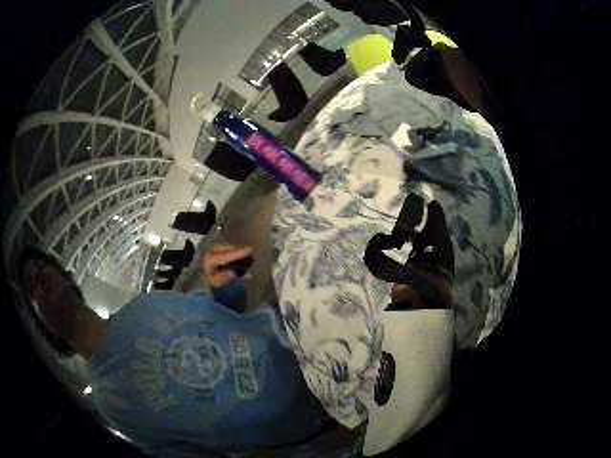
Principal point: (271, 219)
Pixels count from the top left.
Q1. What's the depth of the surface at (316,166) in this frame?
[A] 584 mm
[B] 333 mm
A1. [B]

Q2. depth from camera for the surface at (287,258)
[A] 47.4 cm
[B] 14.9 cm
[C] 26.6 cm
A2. [C]

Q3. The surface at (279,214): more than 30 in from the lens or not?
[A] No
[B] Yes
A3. [A]

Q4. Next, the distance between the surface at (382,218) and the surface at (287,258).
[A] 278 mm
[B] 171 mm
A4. [B]

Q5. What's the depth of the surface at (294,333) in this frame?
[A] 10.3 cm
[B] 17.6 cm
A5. [B]

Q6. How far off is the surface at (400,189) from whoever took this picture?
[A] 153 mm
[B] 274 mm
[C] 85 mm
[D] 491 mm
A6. [A]

